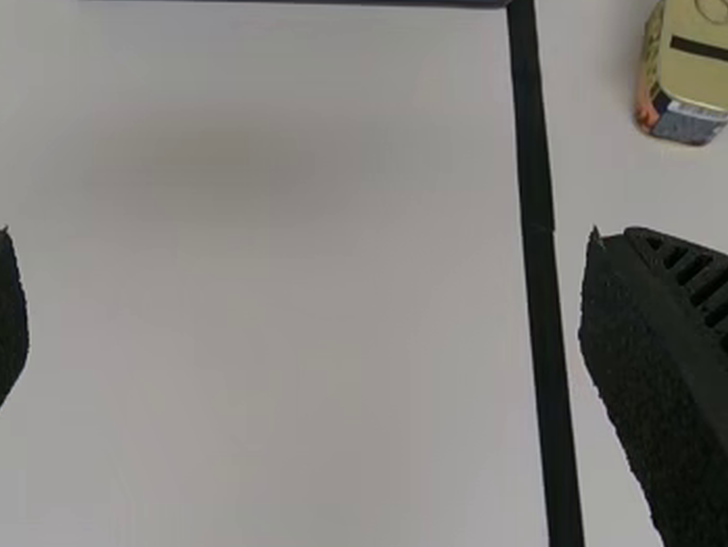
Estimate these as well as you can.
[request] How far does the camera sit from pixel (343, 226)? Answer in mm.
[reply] Somewhere near 471 millimeters.
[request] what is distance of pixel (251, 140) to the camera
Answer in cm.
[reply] Approximately 48.9 centimeters.
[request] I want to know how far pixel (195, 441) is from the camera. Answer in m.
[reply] About 0.429 meters from the camera.
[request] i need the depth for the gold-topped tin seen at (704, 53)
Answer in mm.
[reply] Roughly 459 millimeters from the viewpoint.
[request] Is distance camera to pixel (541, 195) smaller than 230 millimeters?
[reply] No.
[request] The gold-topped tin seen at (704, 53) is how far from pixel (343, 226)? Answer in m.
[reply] About 0.229 meters apart.
